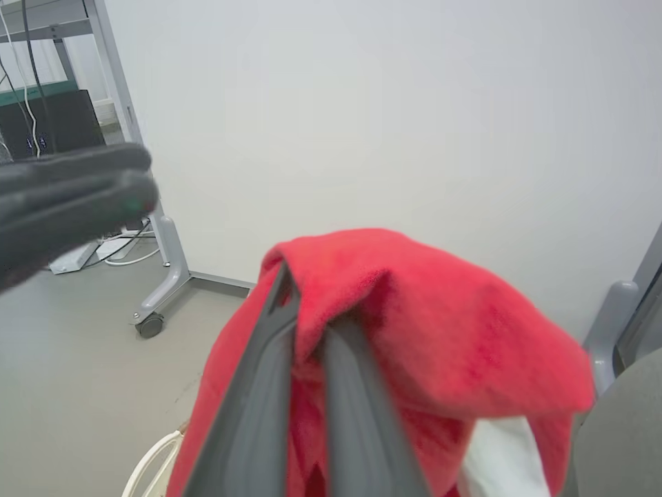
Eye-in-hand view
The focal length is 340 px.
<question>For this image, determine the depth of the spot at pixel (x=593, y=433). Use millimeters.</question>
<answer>420 mm.</answer>
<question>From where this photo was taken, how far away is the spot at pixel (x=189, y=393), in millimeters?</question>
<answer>667 mm.</answer>
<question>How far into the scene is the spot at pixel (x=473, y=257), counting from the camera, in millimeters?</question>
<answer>628 mm.</answer>
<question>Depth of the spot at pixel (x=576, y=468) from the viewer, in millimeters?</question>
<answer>427 mm.</answer>
